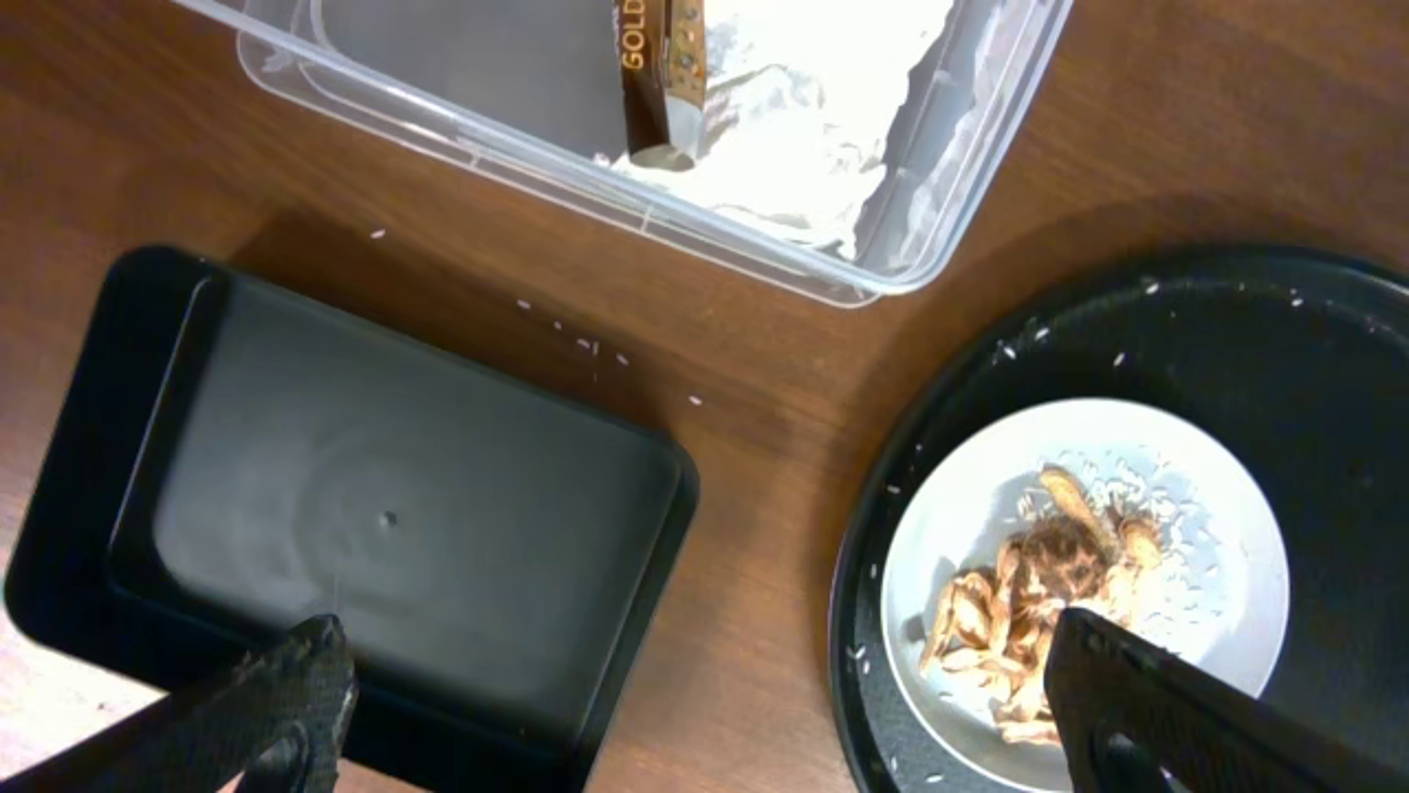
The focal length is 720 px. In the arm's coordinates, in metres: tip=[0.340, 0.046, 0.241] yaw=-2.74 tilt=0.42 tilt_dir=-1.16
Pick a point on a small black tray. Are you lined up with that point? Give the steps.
Small black tray: at (300, 470)
Where the gripper would land: (707, 449)
Error right in the picture ≈ -0.198 m
Error up in the picture ≈ -0.011 m
Picture right, in the arm's axes = (cos(yaw), sin(yaw)) = (cos(-2.74), sin(-2.74)) = (-0.920, -0.391)
Picture up, in the arm's axes = (-sin(yaw), cos(yaw)) = (0.391, -0.920)
Move = error right · picture right + error up · picture up = -0.198 · (-0.920, -0.391) + (-0.011) · (0.391, -0.920) = (0.178, 0.088) m
Target = tip + move = (0.340, 0.046) + (0.178, 0.088) = (0.518, 0.134) m
Distance to move = √(0.178² + 0.088²) = 0.199 m
Lined up (within 0.02 m)? 0.199 ≥ 0.02, so no
